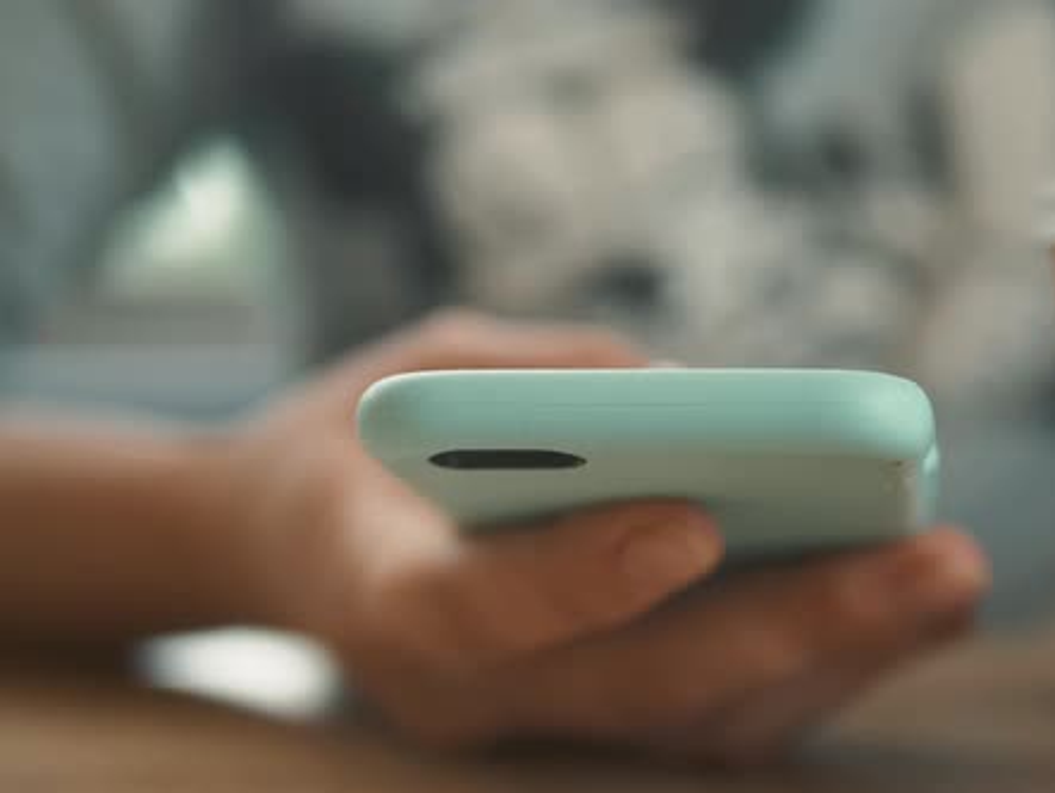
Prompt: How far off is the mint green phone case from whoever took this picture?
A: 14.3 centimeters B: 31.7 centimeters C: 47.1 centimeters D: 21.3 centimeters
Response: B: 31.7 centimeters

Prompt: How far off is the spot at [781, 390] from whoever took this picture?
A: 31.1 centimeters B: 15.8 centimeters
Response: A: 31.1 centimeters

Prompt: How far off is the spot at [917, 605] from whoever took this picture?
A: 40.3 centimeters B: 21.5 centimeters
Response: A: 40.3 centimeters

